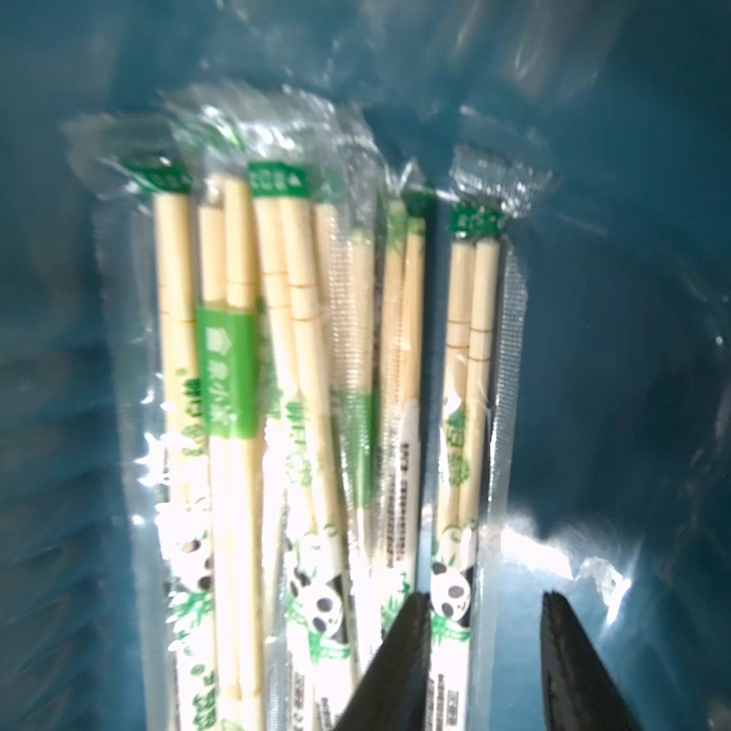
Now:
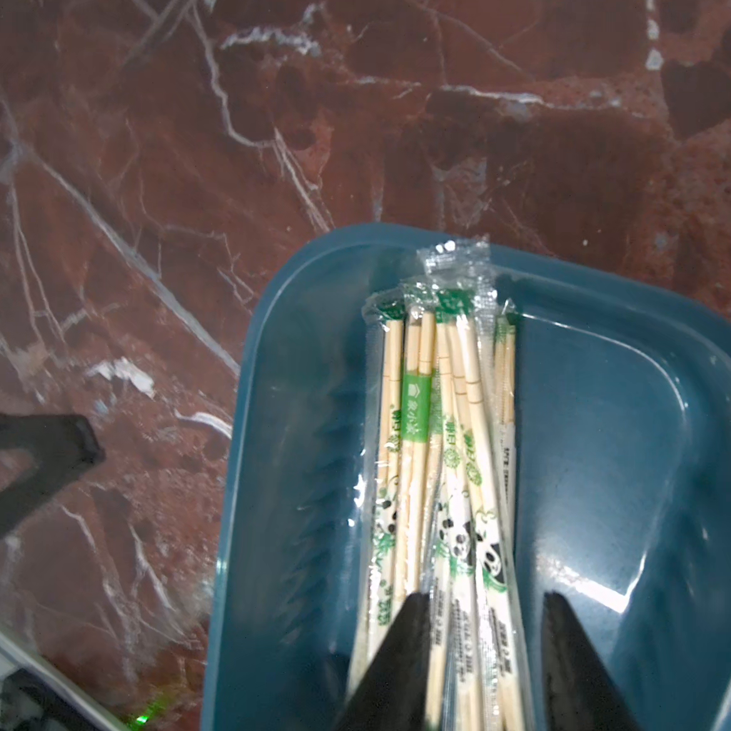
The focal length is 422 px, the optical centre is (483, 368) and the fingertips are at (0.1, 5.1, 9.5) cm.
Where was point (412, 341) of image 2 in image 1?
[208, 240]
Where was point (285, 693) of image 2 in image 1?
out of view
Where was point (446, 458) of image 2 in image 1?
[290, 468]
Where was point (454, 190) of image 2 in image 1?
out of view
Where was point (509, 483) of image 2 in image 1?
[409, 500]
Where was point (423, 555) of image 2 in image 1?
[266, 624]
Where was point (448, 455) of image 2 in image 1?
[293, 464]
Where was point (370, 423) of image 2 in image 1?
[142, 402]
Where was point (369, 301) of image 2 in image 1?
[92, 141]
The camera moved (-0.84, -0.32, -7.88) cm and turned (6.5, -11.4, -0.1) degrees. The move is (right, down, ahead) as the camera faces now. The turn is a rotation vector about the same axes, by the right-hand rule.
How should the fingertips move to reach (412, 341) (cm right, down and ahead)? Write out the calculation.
In image 1: (208, 240)
Lens distortion: small
With the camera's turn undone = (208, 240) rotated by (-6.5, 11.4, 0.1) degrees = (320, 300)
Disparity in x = 320 - 412 = -92 px
Pixels from centre = 320 - 483 = -163 px
Depth = (focal length * move right - pixels from centre * move ahead) / disparity = (422 * (-0.84) - (-163) * (-7.88)) / (-92) = (-354.48 - 1284.44) / (-92) = -1638.92 / (-92) = 17.8 cm
Right of the camera = (x - centre x) * depth / focal length = (412 - 483) * 17.8 / 422 = -3.0 cm
Down from the camera = (y - centre y) * depth / focal length = (341 - 368) * 17.8 / 422 = -1.1 cm
From the fingertips = (right, down, depth) - fingertips = (-3.0, -1.1, 17.8) - (0.1, 5.1, 9.5) = (-3.1, -6.2, 8.3) cm
Between the fingers? no
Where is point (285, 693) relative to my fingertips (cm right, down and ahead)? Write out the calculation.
In image 1: out of view, so can't triangulate
Depth by eye ≈ 20.0 cm
Right of the camera ≈ -9.4 cm
Down from the camera ≈ 14.4 cm
From the fingertips = (right, down, depth) - fingertips = (-9.4, 14.4, 20.0) - (0.1, 5.1, 9.5) = (-9.5, 9.3, 10.5) cm
Between the fingers? no
